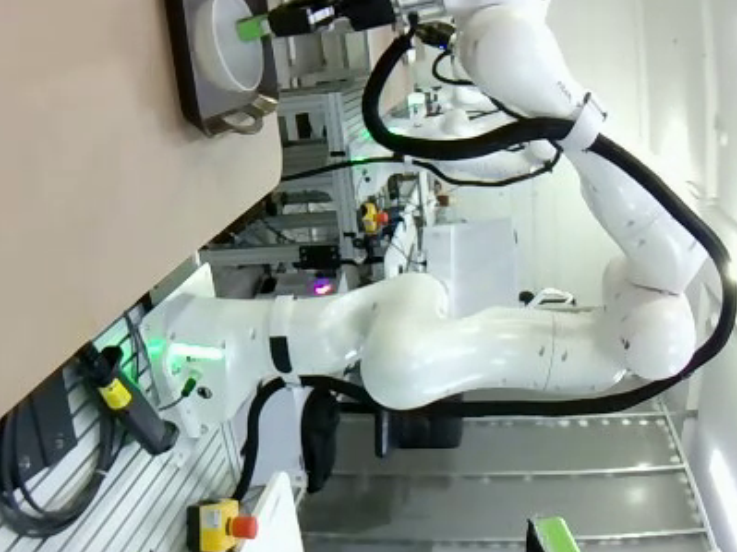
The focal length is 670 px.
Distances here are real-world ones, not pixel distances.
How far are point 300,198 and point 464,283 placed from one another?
683 millimetres

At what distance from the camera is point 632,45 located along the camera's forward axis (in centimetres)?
448.7

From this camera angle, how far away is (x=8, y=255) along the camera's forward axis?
1.629ft

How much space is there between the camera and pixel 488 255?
8.249 feet

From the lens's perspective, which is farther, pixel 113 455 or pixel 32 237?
pixel 113 455

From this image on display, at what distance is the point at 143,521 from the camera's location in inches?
31.43

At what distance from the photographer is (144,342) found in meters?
0.776

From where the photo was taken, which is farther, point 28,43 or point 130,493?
point 130,493

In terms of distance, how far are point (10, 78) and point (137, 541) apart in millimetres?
586

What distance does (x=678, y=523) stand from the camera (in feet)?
10.953

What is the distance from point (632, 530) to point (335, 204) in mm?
2468

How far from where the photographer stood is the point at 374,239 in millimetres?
2458

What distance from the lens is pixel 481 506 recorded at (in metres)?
3.457

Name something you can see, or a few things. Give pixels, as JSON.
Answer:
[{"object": "bowl", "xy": [226, 39]}]

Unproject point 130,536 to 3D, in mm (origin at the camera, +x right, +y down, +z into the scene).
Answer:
(-295, 328, 760)

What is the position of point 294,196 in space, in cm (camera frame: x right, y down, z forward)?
(-26.3, -28.7, 239.3)

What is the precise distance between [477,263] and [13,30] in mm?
2149

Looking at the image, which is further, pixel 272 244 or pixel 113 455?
pixel 272 244
